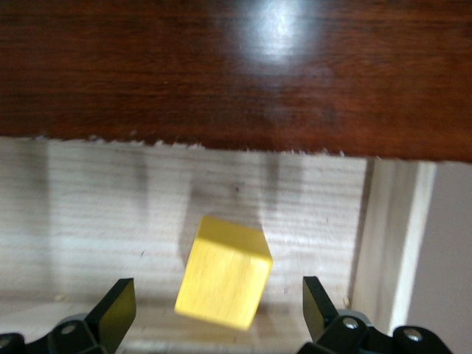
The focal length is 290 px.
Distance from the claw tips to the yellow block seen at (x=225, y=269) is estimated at 0.010 m.
